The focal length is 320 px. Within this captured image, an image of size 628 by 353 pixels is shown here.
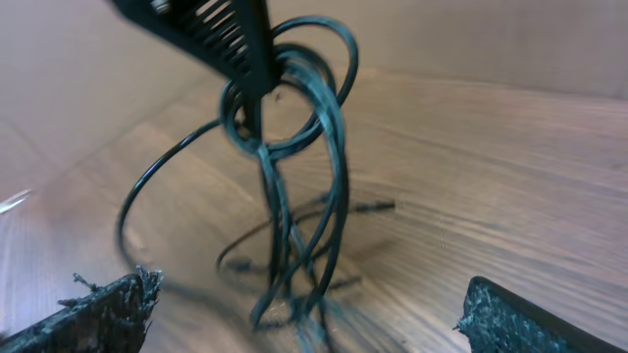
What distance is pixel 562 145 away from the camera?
37.9 cm

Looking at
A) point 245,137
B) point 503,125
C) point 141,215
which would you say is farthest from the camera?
point 141,215

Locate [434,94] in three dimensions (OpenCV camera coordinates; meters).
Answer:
(0.206, -0.135, 0.532)

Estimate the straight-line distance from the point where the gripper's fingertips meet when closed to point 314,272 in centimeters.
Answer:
27.1

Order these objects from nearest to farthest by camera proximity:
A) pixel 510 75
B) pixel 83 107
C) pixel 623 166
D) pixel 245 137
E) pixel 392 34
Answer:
1. pixel 245 137
2. pixel 623 166
3. pixel 510 75
4. pixel 392 34
5. pixel 83 107

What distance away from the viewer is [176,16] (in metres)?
0.150

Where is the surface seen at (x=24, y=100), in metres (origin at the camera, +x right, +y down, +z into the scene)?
(-0.617, -0.160, 0.678)

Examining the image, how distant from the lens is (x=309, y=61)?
164 millimetres

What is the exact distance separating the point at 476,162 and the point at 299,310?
27.9 centimetres

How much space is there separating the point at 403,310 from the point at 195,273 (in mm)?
260

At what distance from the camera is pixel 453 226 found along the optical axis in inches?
13.57

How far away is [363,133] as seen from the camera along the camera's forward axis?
51.5 centimetres

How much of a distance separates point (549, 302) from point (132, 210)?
23.31 inches

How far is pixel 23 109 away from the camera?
68.2cm

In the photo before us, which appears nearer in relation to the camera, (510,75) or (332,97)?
(332,97)

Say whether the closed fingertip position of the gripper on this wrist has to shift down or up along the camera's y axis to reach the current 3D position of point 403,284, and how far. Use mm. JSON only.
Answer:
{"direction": "down", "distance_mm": 74}

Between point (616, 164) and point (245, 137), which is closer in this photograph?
point (245, 137)

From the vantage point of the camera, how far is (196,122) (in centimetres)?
73.8

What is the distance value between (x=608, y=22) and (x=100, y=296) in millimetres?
534

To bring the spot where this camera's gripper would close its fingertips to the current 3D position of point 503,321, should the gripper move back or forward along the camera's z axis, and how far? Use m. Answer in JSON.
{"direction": "back", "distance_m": 0.017}

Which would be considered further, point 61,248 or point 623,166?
point 61,248

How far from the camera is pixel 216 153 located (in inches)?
23.94

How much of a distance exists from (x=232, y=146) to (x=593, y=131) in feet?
1.775

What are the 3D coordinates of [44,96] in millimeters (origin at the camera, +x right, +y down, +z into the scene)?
(-591, -174, 699)

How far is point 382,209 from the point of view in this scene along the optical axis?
391 mm

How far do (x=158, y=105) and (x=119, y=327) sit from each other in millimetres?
905

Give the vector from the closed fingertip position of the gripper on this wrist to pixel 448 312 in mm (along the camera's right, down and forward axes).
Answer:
(124, 89, 190)
